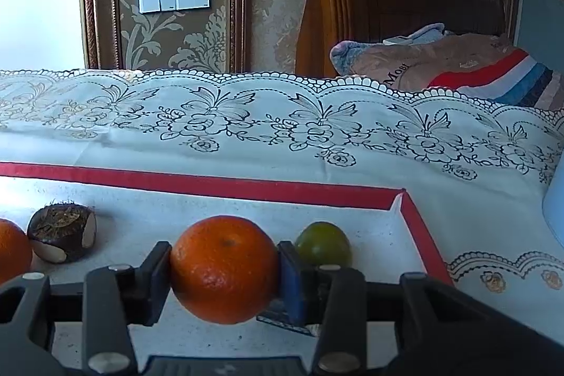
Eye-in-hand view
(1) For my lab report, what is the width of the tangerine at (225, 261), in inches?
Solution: Probably around 1.4 inches.
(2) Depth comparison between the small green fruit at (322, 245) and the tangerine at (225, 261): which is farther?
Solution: the small green fruit
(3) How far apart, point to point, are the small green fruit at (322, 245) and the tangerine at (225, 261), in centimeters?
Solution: 8.4 centimeters or so.
